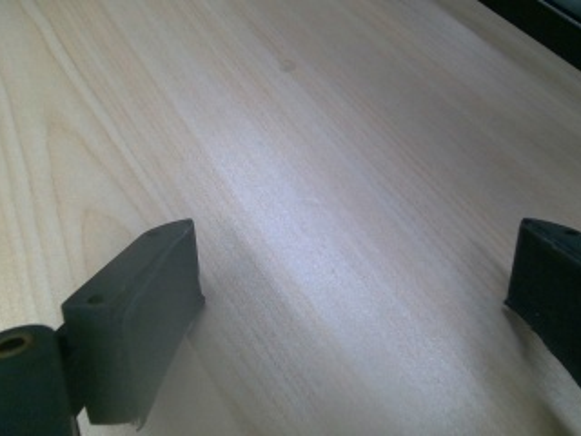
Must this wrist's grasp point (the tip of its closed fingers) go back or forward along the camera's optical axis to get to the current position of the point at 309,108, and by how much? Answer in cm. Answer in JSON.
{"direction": "forward", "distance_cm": 2.2}

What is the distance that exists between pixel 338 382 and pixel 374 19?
0.134 metres

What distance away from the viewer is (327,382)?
0.300 feet

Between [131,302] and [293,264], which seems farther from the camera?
[293,264]

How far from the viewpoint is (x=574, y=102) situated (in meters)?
0.125

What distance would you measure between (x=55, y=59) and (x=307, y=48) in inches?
3.75

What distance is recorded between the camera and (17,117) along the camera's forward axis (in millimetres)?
141

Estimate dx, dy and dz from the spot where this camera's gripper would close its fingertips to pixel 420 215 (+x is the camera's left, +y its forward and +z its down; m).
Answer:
(-0.020, -0.001, -0.007)

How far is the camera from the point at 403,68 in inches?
5.47

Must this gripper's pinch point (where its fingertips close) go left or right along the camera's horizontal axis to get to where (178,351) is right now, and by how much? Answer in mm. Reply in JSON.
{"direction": "left", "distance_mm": 44}

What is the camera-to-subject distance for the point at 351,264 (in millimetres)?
105

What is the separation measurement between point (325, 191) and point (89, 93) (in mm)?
93

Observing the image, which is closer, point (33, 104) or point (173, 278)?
point (173, 278)

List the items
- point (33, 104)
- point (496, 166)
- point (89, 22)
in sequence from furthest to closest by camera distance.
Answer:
1. point (89, 22)
2. point (33, 104)
3. point (496, 166)

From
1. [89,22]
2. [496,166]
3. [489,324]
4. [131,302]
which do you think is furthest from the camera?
[89,22]

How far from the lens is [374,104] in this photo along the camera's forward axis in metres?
0.132

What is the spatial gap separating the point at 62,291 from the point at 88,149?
48mm

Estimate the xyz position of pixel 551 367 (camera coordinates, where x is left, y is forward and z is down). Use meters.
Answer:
(-0.061, 0.088, 0.035)

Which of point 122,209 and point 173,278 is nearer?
point 173,278

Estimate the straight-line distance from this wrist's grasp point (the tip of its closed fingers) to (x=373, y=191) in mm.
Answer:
17

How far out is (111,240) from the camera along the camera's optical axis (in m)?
0.115

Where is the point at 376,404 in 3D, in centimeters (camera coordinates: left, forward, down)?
(-2.0, 8.8, 4.2)

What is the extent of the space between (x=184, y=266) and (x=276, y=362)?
3.3cm

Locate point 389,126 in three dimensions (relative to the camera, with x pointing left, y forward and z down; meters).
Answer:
(-0.033, 0.127, -0.030)

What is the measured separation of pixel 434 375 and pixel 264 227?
0.058 m

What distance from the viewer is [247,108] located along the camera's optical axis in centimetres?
13.6

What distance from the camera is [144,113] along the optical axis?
0.452 feet
